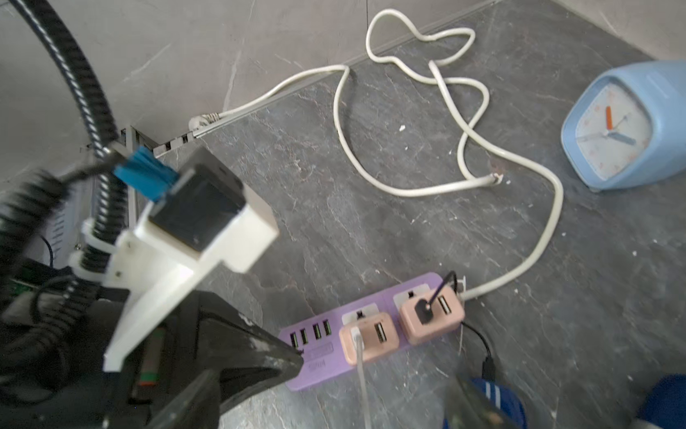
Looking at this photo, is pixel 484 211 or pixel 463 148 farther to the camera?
pixel 463 148

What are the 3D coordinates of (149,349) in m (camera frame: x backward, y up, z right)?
(-0.121, -0.058, -0.088)

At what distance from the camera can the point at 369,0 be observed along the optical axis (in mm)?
474

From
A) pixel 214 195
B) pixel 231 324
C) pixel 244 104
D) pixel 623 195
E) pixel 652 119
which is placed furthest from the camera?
pixel 244 104

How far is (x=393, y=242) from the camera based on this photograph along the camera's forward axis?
303 millimetres

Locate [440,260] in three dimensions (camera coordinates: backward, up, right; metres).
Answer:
(-0.287, -0.045, 0.100)

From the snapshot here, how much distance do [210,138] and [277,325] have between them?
28.6cm

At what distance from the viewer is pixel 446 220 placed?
30.7 centimetres

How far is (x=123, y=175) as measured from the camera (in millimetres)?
98

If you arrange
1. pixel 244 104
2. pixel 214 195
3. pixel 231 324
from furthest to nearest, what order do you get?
pixel 244 104 → pixel 231 324 → pixel 214 195

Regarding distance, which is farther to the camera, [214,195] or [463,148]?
[463,148]

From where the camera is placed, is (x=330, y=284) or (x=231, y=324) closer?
(x=231, y=324)

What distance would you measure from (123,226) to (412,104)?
369mm

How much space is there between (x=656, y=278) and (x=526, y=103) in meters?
0.223

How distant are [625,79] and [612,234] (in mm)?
132

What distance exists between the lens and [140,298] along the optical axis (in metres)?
0.111

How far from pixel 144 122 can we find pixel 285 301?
390 millimetres

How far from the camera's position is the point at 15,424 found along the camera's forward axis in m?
0.102

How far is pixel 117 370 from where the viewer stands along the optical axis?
11.2 cm

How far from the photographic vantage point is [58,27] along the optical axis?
0.317 ft

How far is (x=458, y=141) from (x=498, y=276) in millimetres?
165

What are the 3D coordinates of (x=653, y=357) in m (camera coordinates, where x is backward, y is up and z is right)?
(-0.228, -0.109, 0.254)

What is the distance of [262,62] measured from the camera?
0.471 m
